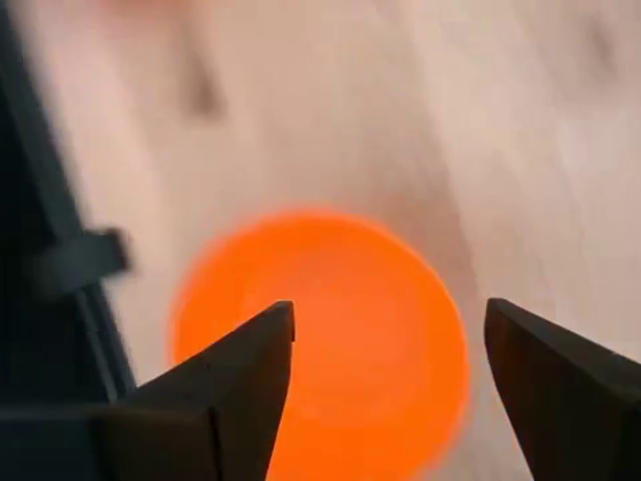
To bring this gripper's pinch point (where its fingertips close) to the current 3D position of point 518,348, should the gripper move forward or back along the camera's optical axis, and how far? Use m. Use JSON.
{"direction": "back", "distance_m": 0.024}

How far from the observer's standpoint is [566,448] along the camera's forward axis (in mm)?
70

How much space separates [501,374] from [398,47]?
149mm

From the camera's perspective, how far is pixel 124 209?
232 mm

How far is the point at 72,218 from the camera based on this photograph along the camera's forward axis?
0.792ft

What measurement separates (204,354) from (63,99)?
0.22 meters

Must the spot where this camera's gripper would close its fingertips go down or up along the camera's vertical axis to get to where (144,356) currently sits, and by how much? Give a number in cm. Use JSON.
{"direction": "down", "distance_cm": 4.3}

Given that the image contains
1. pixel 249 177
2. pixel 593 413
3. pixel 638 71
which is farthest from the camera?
pixel 249 177

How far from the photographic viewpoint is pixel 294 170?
8.11 inches

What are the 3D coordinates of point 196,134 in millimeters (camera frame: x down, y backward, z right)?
(-53, -218, -61)

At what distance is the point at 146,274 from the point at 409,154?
0.490ft

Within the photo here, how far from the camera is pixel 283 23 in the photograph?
0.20m

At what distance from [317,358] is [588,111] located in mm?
154

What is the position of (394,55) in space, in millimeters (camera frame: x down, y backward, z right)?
(-82, -189, 33)

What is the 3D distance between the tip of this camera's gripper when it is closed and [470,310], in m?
0.10

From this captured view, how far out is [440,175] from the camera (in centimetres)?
18.8

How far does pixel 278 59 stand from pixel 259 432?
0.17 meters

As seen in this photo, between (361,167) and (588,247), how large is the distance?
0.339 ft

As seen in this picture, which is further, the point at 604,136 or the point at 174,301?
the point at 174,301

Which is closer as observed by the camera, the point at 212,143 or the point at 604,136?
the point at 604,136

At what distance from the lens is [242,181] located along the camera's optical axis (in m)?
0.21

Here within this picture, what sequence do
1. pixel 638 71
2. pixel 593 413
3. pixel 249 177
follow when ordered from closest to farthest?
pixel 593 413 < pixel 638 71 < pixel 249 177

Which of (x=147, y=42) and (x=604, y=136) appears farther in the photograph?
(x=147, y=42)

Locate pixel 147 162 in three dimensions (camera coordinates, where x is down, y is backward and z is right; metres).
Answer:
(-0.040, -0.226, -0.089)

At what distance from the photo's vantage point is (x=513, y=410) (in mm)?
88

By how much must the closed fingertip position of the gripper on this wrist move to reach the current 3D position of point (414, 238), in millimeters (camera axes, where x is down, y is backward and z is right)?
(-21, -85, 26)

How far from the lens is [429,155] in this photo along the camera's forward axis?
18.9 centimetres
